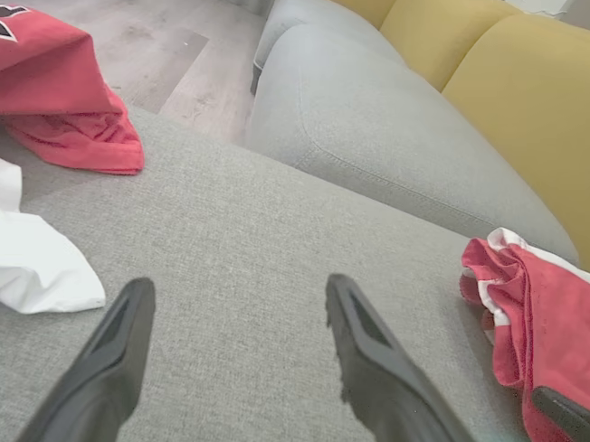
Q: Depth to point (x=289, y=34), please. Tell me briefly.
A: The distance between the lens and point (x=289, y=34) is 1.47 metres.
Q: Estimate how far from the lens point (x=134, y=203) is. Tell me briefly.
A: Judging by eye, point (x=134, y=203) is 0.28 metres from the camera.
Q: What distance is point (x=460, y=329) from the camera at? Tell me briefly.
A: The distance from the camera to point (x=460, y=329) is 0.32 metres.
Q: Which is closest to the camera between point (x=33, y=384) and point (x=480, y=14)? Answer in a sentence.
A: Between point (x=33, y=384) and point (x=480, y=14), the one closer to the camera is point (x=33, y=384).
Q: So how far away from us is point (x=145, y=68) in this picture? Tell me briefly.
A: Judging by eye, point (x=145, y=68) is 1.57 metres from the camera.
